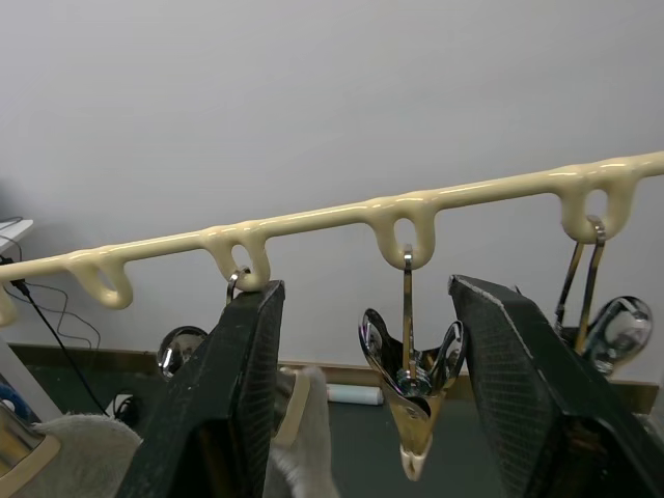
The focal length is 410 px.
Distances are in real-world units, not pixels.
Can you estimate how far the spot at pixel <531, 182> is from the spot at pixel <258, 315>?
2.7 inches or so.
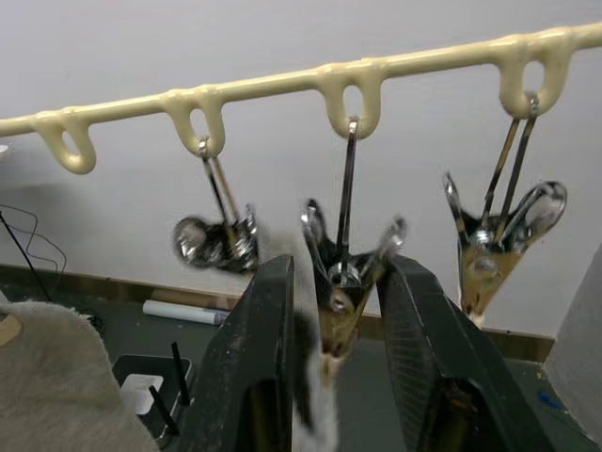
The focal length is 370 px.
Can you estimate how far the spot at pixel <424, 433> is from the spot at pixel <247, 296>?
1.7 inches or so.
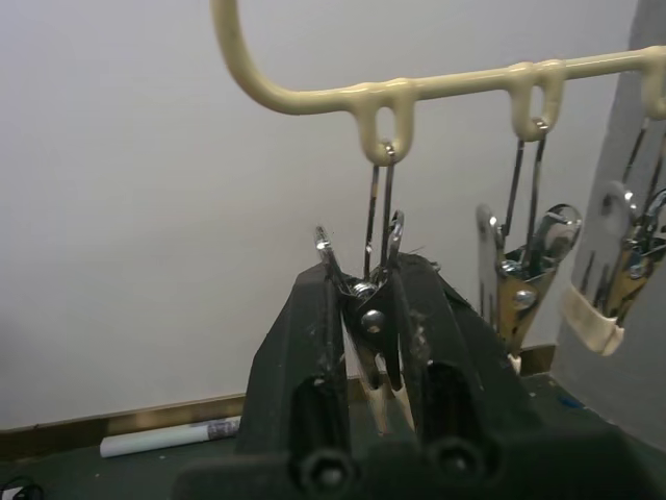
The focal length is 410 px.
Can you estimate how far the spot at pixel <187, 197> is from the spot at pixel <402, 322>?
24.6 inches or so.
